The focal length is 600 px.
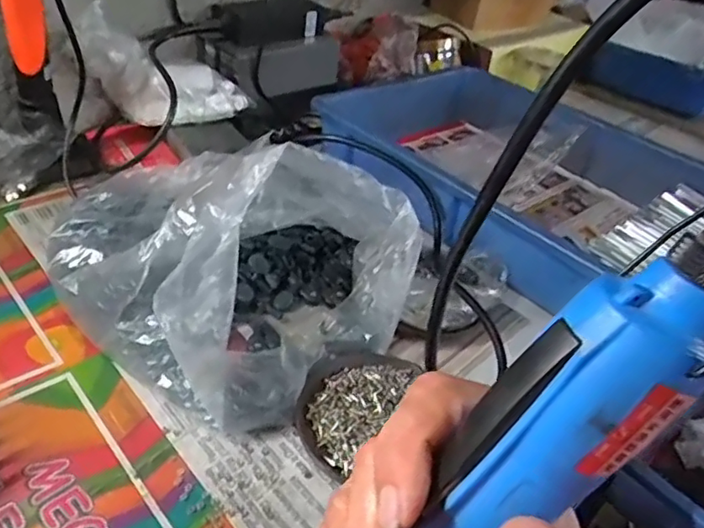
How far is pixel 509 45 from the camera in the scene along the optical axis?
38.64 inches

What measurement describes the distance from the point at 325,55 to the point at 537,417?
0.72 metres

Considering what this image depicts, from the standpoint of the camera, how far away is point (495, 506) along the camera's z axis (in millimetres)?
162

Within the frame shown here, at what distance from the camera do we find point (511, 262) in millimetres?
566

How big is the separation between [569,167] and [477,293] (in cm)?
35.4

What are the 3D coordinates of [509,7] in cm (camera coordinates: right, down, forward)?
(24.6, -40.2, 94.7)

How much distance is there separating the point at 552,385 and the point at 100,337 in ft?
1.22

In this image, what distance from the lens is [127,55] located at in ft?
2.03

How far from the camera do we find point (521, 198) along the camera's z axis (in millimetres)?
712

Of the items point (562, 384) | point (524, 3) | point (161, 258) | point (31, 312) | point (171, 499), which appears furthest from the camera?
point (524, 3)

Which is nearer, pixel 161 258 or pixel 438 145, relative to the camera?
pixel 161 258

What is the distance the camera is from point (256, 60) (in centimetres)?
70.8

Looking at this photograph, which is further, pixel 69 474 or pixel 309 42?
pixel 309 42

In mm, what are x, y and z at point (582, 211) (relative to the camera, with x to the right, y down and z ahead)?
(266, -61, 703)

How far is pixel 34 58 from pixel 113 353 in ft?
1.05

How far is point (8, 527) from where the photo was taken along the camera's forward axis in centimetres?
32.6

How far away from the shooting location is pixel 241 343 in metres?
0.46

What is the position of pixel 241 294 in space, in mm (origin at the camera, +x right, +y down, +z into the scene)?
(-91, 25, 491)

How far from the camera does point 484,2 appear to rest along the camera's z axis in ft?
2.98

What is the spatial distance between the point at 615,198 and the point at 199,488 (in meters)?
0.59

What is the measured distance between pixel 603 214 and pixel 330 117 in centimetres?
32.6

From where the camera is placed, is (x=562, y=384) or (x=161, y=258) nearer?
(x=562, y=384)

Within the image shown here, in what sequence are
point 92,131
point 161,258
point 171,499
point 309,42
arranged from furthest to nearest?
point 309,42 → point 92,131 → point 161,258 → point 171,499
